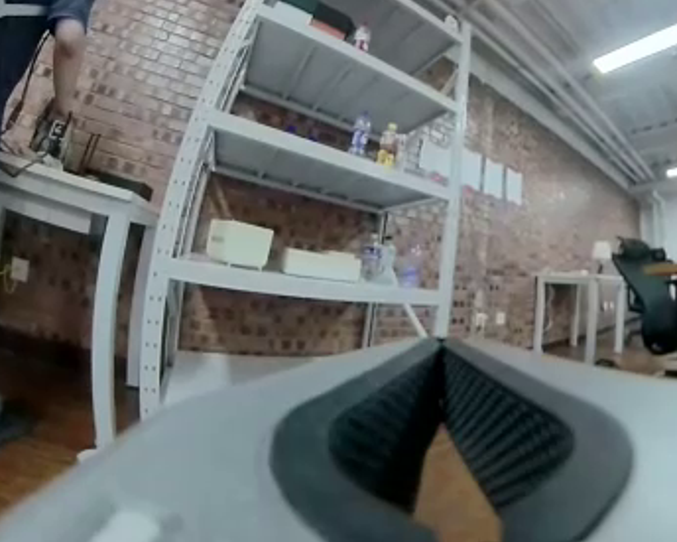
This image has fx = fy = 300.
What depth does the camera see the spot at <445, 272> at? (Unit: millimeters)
approximately 1120mm
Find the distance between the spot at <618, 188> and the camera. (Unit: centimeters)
approximately 303.7cm
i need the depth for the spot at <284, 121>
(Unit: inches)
approximately 56.2in
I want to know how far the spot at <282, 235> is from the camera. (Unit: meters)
approximately 1.484m
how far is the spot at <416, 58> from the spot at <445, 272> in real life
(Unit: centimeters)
approximately 120.2cm
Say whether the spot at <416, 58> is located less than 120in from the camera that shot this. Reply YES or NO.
YES
